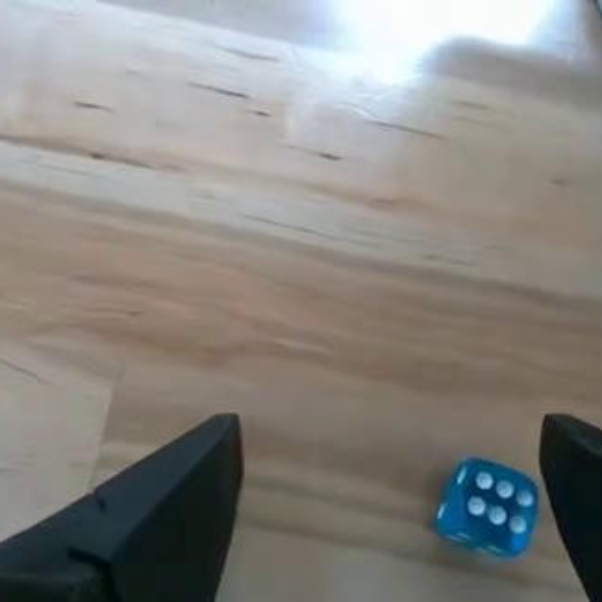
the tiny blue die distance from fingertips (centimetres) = 2
